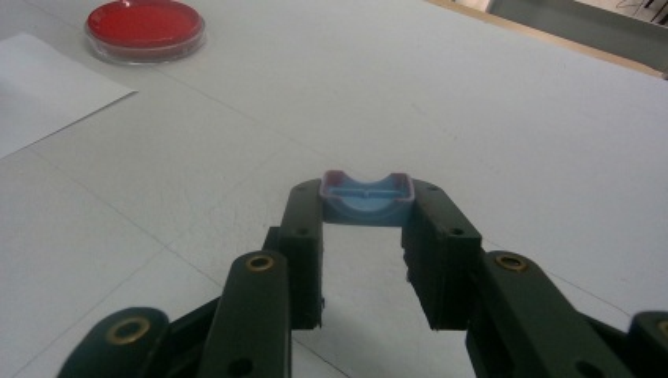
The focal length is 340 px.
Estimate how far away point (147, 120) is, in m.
0.197
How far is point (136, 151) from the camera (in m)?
0.180
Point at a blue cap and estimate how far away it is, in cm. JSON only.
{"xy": [364, 197], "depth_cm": 8.1}
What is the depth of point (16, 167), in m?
0.163
